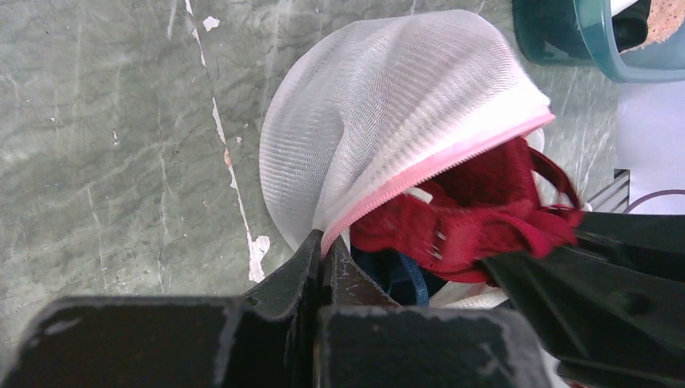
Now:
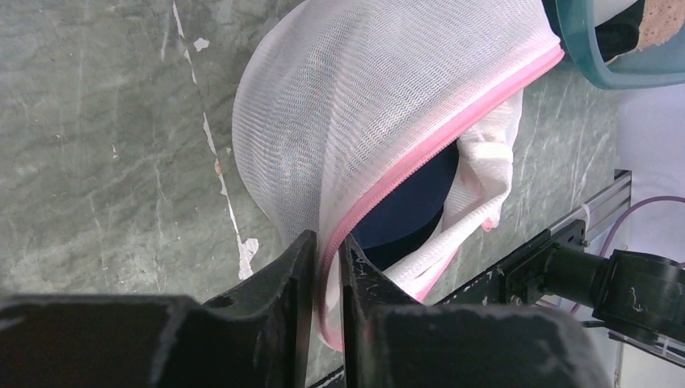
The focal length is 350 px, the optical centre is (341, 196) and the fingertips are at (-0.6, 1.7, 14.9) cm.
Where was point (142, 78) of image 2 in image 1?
[147, 58]
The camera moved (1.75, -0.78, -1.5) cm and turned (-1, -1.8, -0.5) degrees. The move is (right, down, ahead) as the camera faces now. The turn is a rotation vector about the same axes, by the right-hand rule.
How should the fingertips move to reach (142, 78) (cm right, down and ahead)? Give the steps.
Same point in image 1: (147, 58)
Lens distortion: small
With the camera's turn undone = (147, 58) rotated by (1, 1.8, 0.5) degrees = (161, 52)
Disparity in y = 52 - 78 = -26 px
Pixels from centre = 52 - 196 = -144 px
Depth = (focal length * move down - pixels from centre * move ahead) / disparity = (350 * (-0.78) - (-144) * (-1.5)) / (-26) = (-273 - 216) / (-26) = -489 / (-26) = 18.8 cm
Right of the camera = (x - centre x) * depth / focal length = (142 - 341) * 18.8 / 350 = -10.7 cm
Down from the camera = (y - centre y) * depth / focal length = (78 - 196) * 18.8 / 350 = -6.3 cm
Offset = (right, down, depth) - fingertips = (-10.7, -6.3, 18.8) - (-0.6, 1.7, 14.9) = (-10.1, -8.0, 3.9) cm
Would closing now pinch that exact spot? no
